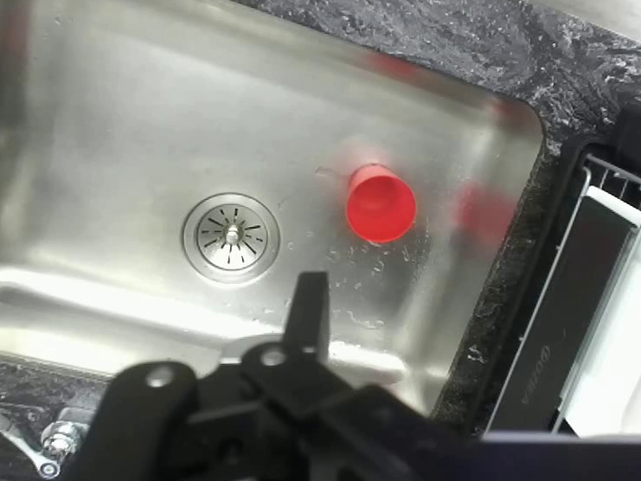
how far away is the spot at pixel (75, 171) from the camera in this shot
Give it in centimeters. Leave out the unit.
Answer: 73.3
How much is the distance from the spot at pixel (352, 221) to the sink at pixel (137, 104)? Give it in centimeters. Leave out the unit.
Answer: 26.4
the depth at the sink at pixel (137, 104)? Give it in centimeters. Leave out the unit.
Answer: 70.5
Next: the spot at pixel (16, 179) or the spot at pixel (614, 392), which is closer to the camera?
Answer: spot at pixel (614, 392)
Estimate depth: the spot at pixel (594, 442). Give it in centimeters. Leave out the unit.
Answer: 9.4
